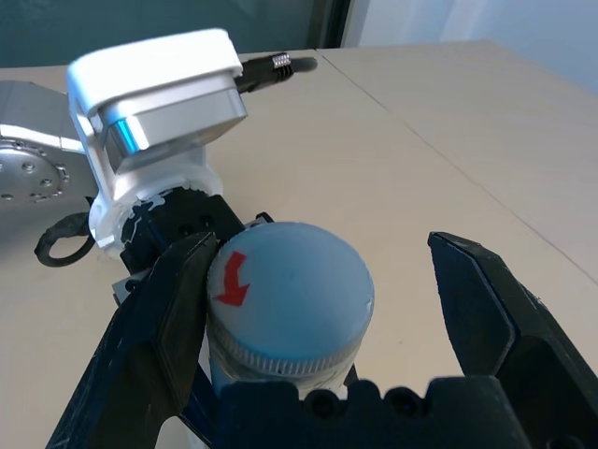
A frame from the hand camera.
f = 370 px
Prompt: Am I right that pixel column 334, row 410 is closer to the camera than pixel column 369, row 106, or not?
Response: Yes

Prompt: Which has the larger depth value, pixel column 146, row 205 or pixel column 43, row 429?
Response: pixel column 43, row 429

Prompt: is pixel column 541, row 410 closer than 0.18 m to the camera
Response: Yes

Prompt: I need to know: is pixel column 176, row 299 over 0.12 m from the camera?
Response: No

Prompt: For this image, determine the depth of pixel column 137, row 192. I need it in m. Roughly is fine. Leave out the unit.
Response: 0.16

